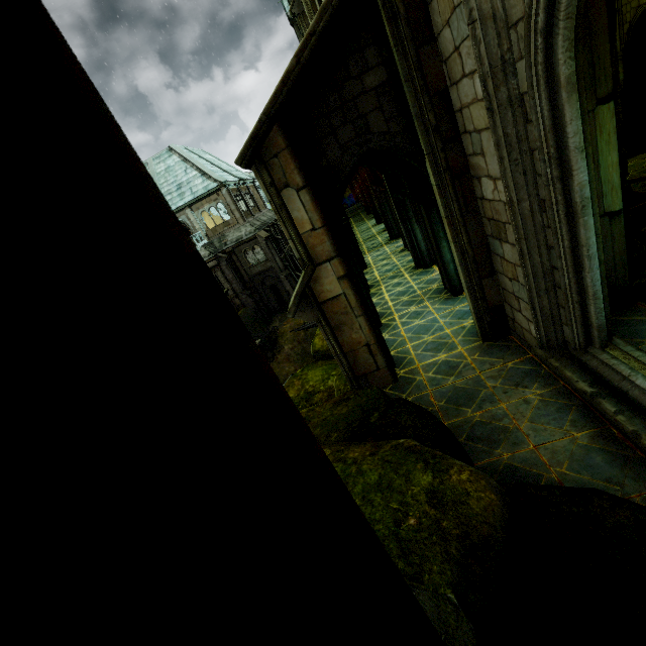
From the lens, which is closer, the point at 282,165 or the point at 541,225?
the point at 541,225

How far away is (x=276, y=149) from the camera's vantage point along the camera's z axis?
5.37 metres

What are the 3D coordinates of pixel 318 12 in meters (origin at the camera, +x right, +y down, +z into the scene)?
(-0.06, -4.35, 4.53)

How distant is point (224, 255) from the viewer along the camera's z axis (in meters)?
32.0

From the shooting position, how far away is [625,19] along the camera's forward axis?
1820 cm

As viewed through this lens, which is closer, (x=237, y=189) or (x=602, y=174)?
(x=602, y=174)

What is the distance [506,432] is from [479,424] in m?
0.42

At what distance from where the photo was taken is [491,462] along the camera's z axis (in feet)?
15.6

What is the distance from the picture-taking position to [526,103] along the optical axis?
400cm

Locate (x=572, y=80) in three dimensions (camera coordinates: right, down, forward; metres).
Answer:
(2.72, -2.64, 3.52)

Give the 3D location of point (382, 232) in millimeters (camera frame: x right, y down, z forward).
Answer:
(3742, -5725, 20469)

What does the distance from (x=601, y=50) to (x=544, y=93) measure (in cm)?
133

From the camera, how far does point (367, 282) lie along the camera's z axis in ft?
45.2

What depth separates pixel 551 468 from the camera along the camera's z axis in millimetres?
4336

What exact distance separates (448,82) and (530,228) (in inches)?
103

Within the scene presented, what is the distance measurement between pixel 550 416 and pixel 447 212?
3.82 metres

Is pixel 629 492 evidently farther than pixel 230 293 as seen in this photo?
No

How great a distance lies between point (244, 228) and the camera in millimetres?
32938

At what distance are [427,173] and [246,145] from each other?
10.7ft

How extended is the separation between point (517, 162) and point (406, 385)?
4.51 metres

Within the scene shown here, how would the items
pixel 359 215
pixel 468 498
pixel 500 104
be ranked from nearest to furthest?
pixel 468 498 → pixel 500 104 → pixel 359 215

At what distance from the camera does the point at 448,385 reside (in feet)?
21.4

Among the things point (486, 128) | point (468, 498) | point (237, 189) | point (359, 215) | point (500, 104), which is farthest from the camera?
point (237, 189)
